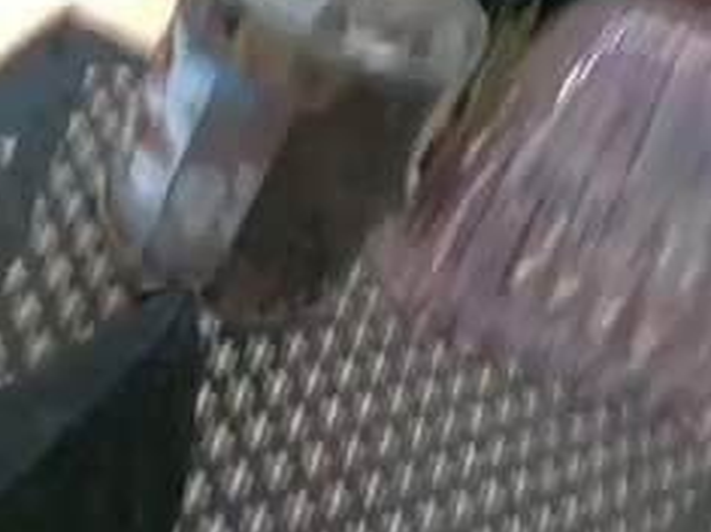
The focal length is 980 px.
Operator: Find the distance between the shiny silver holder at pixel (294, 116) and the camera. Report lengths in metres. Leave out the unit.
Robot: 0.223
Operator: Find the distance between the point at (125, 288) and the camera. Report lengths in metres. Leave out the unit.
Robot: 0.260
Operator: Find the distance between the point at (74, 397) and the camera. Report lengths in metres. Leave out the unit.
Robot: 0.079
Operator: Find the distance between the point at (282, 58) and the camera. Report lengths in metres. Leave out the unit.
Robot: 0.216
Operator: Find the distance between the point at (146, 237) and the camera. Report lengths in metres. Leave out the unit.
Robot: 0.258
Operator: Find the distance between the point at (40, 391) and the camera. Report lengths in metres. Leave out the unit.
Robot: 0.081
